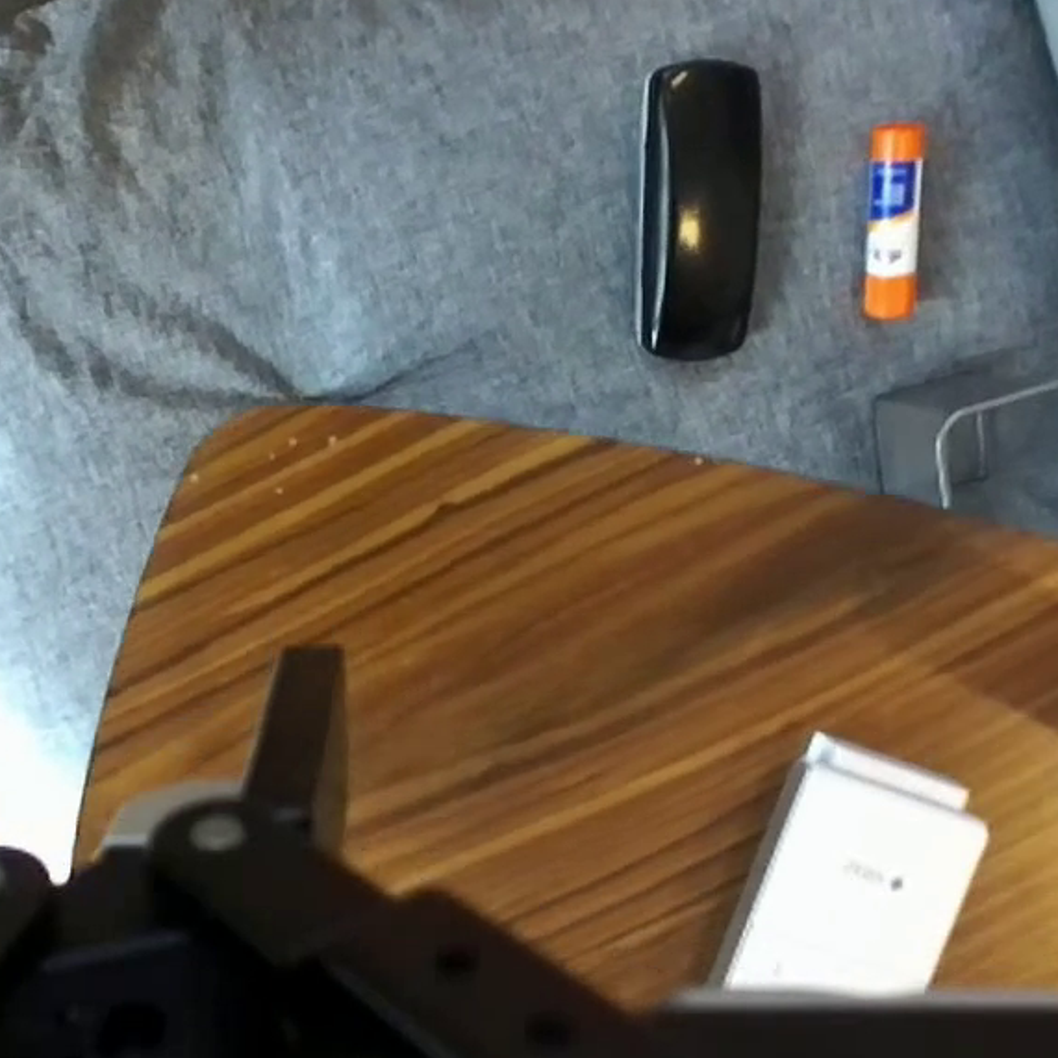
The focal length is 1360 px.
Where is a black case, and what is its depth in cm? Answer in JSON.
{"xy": [701, 206], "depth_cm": 72.9}
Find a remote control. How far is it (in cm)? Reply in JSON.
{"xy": [868, 881], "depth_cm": 28.8}
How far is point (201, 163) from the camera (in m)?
0.743
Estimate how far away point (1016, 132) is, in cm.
77.2
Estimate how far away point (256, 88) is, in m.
0.744
